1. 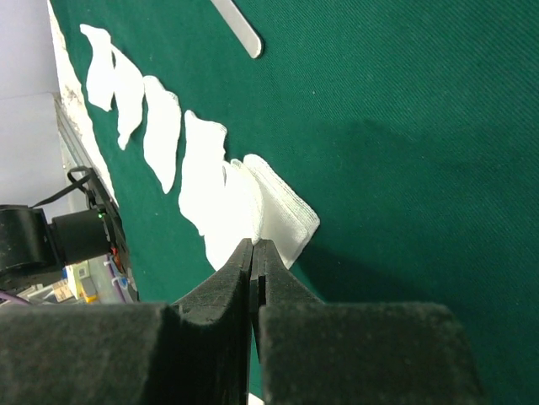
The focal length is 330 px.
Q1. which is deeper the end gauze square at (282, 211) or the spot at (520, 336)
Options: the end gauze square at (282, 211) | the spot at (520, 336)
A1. the end gauze square at (282, 211)

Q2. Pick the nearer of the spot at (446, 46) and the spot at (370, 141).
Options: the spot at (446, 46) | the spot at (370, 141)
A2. the spot at (446, 46)

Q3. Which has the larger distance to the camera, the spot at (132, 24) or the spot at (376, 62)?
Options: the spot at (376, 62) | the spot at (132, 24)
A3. the spot at (132, 24)

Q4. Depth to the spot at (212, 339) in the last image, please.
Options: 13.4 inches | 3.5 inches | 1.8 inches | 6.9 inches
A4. 1.8 inches

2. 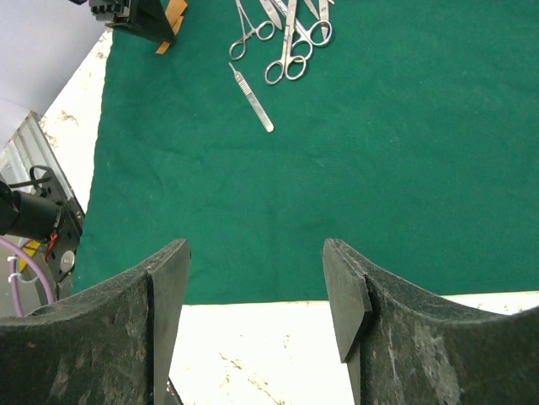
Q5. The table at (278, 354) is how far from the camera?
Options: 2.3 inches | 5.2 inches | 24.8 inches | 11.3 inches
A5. 11.3 inches

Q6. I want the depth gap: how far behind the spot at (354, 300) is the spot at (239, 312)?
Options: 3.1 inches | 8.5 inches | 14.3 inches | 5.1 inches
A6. 8.5 inches

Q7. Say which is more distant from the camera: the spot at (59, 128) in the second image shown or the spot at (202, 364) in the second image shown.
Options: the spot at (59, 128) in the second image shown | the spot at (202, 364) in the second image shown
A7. the spot at (59, 128) in the second image shown

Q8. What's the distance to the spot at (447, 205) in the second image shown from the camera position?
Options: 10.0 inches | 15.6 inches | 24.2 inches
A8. 10.0 inches

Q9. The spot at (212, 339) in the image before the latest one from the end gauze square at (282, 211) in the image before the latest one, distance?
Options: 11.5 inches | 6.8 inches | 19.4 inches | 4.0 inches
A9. 4.0 inches

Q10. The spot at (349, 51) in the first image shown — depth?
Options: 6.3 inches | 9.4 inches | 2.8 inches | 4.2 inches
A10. 4.2 inches

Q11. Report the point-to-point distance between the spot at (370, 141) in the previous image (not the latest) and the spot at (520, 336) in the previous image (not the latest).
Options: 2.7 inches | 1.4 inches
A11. 2.7 inches

